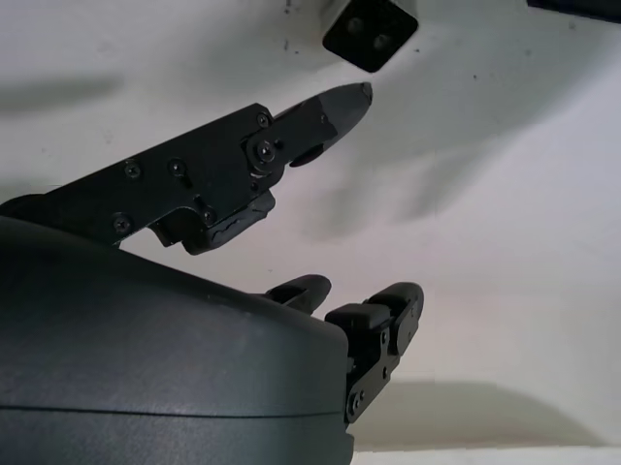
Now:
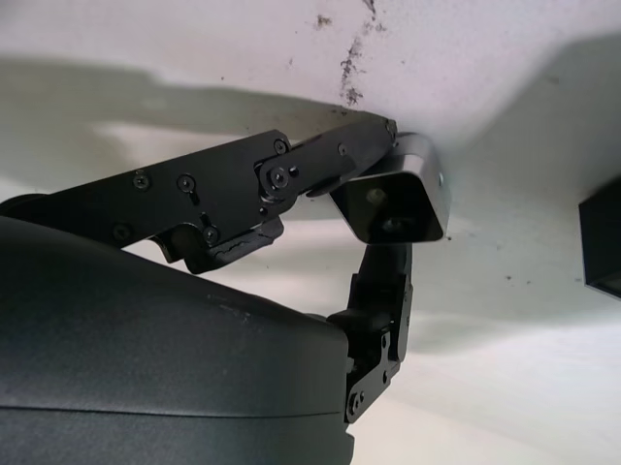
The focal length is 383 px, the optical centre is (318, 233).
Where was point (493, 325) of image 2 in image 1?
[476, 146]
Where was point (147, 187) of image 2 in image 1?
on the gripper
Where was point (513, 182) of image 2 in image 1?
out of view
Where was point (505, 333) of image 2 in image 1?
[488, 153]
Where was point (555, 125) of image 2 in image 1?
out of view
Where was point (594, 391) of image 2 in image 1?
[574, 195]
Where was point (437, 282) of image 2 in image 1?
[420, 111]
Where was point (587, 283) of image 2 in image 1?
[534, 0]
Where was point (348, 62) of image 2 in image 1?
out of view
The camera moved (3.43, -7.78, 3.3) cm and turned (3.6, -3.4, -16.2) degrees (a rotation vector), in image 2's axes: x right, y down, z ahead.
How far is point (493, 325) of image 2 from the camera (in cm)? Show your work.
In image 1: (476, 146)
Lens distortion: small
Without the rotation = (476, 146) rotated by (-3.6, 3.4, 16.2) degrees = (517, 220)
Disparity in y = 220 - 325 = -105 px
Pixels from centre = 220 - 233 = -13 px
Depth = (focal length × move down - pixels from centre × move ahead) / disparity = (383 × (-7.78) - (-13) × 3.3) / (-105) = (-2979.74 - (-42.9)) / (-105) = -2936.84 / (-105) = 28.0 cm
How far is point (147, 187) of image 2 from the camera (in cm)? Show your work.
In image 1: it moves with the camera, so can't triangulate
Estimated depth ≈ 7.8 cm
